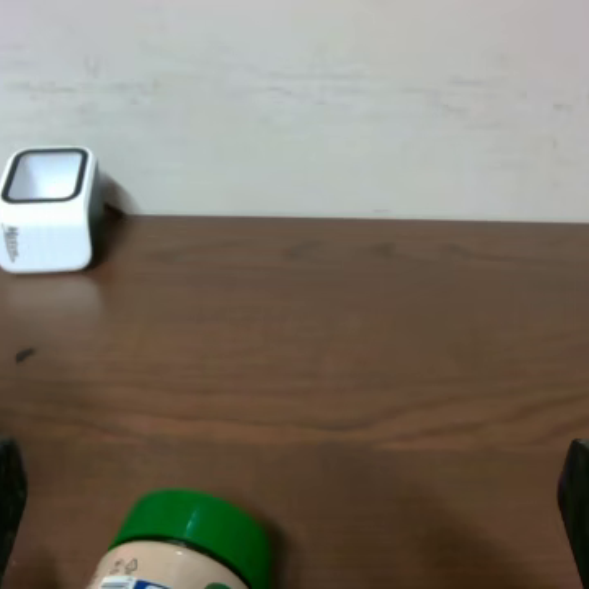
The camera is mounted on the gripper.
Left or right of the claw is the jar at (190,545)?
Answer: left
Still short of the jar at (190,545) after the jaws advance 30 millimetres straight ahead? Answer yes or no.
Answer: yes
